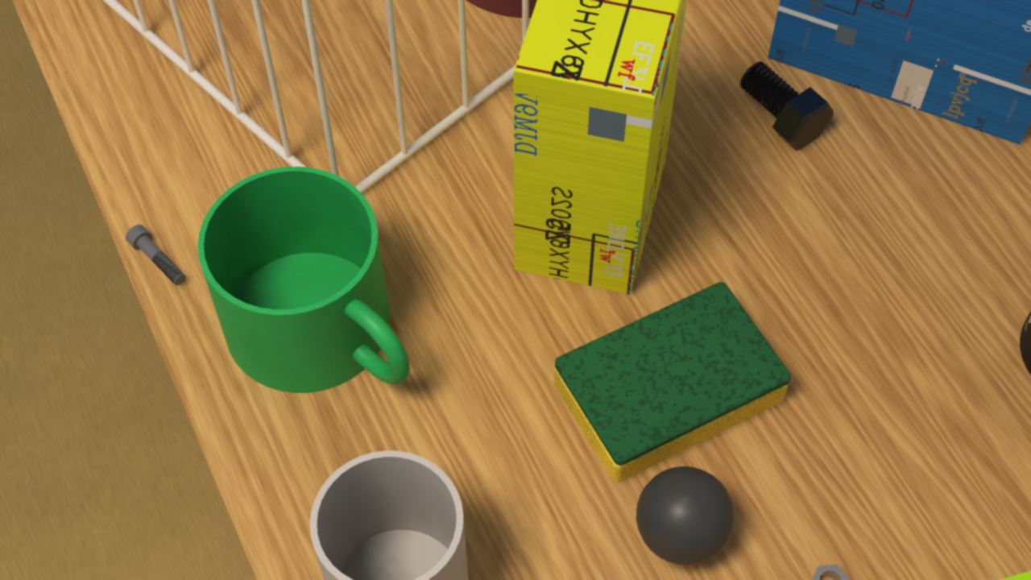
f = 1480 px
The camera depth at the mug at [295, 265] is 0.81 m.
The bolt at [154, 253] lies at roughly 0.81 m from the camera.
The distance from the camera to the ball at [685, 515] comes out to 0.69 m.
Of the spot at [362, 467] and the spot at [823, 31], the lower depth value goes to the spot at [362, 467].
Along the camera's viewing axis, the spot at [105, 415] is 1.59 m out.
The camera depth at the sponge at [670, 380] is 0.75 m.
